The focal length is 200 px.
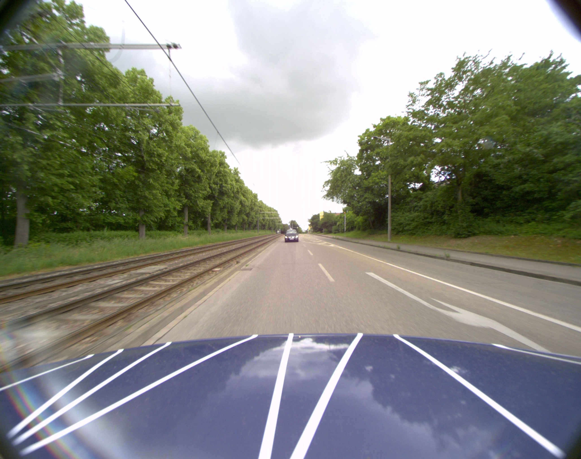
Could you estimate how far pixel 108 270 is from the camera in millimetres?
9336

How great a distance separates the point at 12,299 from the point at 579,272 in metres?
17.8

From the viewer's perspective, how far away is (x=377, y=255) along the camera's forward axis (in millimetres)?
12866

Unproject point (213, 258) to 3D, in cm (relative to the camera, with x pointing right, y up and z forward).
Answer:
(-483, -167, 1258)

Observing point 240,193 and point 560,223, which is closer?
point 560,223

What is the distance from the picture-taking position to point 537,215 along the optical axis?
11.4m

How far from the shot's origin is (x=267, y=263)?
10295 millimetres

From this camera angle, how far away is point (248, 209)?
49.9m

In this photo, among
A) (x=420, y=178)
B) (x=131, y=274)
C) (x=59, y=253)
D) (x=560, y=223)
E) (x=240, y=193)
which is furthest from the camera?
(x=240, y=193)

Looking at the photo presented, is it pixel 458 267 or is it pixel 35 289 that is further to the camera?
pixel 458 267

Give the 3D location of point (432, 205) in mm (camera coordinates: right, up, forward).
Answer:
(13078, 2418, 19003)

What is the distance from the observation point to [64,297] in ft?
19.2

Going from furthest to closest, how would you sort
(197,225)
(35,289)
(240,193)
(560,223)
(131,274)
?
(240,193), (197,225), (560,223), (131,274), (35,289)

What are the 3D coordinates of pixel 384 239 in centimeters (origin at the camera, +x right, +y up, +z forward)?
(1069, -92, 2350)

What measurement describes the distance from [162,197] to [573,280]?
2670cm

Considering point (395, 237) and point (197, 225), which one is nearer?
point (395, 237)

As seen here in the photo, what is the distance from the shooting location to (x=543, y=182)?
420 inches

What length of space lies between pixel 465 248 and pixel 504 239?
6.15 ft

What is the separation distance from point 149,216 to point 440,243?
24.3 meters

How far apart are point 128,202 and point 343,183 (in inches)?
939

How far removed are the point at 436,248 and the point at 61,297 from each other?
18643mm

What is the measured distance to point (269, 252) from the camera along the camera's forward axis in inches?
601

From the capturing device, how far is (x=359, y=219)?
117ft
